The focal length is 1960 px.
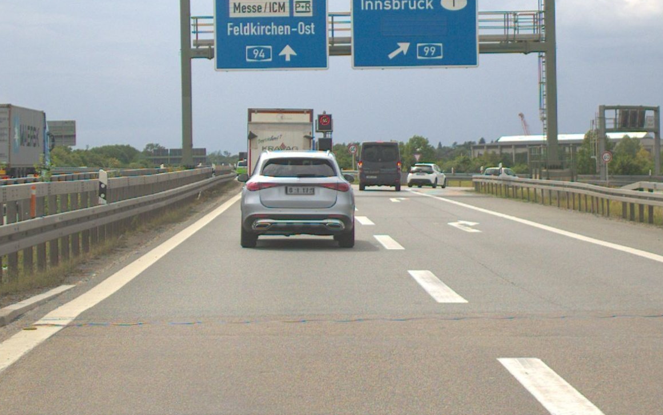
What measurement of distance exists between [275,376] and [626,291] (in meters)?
9.22

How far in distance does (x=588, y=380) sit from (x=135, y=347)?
383cm

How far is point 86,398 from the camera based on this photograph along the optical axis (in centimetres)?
1198

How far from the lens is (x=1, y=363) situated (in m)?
13.9

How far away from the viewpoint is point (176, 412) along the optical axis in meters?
11.5

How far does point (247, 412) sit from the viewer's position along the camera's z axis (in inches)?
453

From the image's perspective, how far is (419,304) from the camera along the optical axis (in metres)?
19.6

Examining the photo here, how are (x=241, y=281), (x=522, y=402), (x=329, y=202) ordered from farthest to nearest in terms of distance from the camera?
1. (x=329, y=202)
2. (x=241, y=281)
3. (x=522, y=402)

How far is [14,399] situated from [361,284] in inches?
435

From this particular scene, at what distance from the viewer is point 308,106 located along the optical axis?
64790mm

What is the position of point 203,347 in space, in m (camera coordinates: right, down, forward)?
(-0.99, 1.07, 15.04)

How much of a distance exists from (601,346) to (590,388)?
2964 mm

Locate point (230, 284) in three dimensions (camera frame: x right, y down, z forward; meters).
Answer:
(-1.16, 0.89, 22.58)

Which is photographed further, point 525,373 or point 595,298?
point 595,298

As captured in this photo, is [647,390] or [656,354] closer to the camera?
[647,390]

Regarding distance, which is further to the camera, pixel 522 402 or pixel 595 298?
pixel 595 298

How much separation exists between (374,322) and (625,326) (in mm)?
2222

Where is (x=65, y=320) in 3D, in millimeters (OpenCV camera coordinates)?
(-2393, 1006, 17581)

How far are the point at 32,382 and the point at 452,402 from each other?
2.82 meters

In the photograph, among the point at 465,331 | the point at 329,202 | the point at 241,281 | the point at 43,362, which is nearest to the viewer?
the point at 43,362

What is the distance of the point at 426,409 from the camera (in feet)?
37.9

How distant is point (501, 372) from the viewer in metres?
13.5

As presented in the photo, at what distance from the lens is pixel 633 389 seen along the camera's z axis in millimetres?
12638
